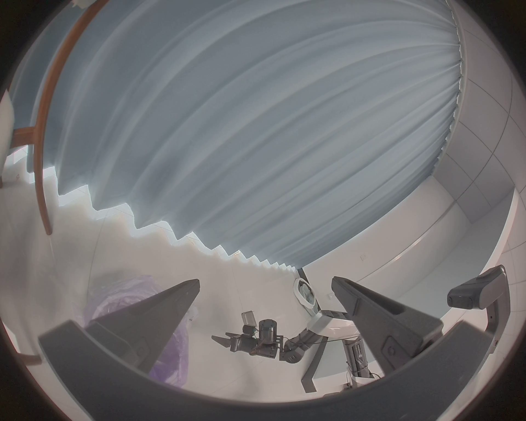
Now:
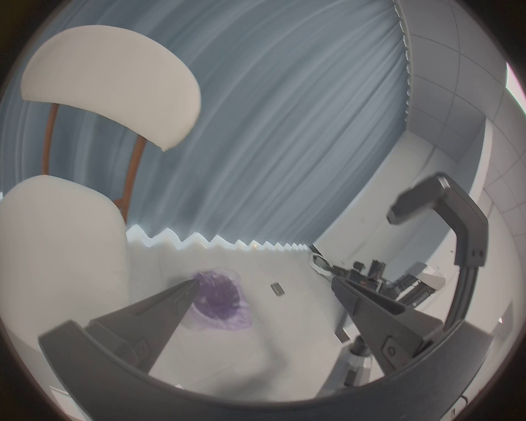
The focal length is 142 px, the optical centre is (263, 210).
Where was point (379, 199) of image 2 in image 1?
[386, 240]
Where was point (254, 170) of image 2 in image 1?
[268, 155]
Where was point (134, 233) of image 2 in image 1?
[77, 196]
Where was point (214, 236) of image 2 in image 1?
[188, 232]
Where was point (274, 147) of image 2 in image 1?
[308, 133]
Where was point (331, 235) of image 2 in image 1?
[325, 263]
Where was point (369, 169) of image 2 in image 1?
[388, 206]
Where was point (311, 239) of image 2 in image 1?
[302, 262]
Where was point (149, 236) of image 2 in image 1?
[94, 206]
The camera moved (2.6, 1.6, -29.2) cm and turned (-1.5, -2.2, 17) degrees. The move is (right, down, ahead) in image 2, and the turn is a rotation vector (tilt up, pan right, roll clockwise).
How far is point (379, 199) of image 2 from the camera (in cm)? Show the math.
In image 1: (386, 240)
Lens distortion: too large to triangulate
Depth by eye: about 172.6 cm
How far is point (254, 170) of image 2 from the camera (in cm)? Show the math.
In image 1: (268, 155)
Lens distortion: small
Corrected for the turn = (268, 155) rotated by (1.5, 2.2, -17) degrees = (256, 151)
Parallax in y = 151 - 170 = -19 px
Pixels from centre = 151 - 210 = -59 px
Depth = (focal length * move down - pixels from centre * move ahead) / parallax = (142 * 1.6 - (-59) * (-29.2)) / (-19) = (227.2 - 1722.8) / (-19) = -1495.6 / (-19) = 78.7 cm
